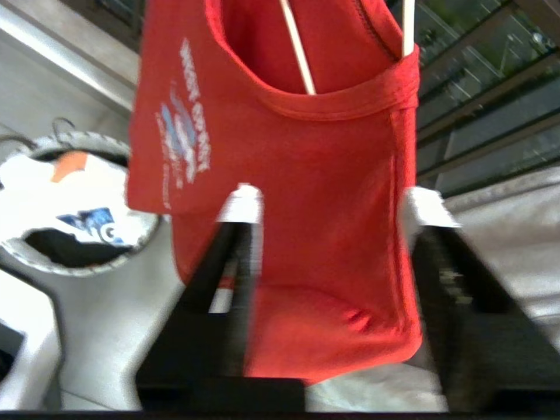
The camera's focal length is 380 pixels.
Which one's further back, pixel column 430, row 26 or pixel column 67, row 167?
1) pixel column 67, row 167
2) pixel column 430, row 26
1) pixel column 67, row 167

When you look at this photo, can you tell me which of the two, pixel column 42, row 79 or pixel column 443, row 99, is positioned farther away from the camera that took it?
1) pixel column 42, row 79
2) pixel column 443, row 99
1) pixel column 42, row 79

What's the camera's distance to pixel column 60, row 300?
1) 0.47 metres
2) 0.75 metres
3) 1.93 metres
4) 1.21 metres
4) 1.21 metres

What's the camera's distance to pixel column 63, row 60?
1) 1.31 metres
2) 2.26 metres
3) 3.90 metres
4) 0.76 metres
1) 1.31 metres

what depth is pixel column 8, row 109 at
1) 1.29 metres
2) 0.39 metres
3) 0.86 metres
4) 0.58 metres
1) 1.29 metres

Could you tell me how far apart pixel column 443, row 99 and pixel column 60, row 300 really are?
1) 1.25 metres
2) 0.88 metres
1) 1.25 metres

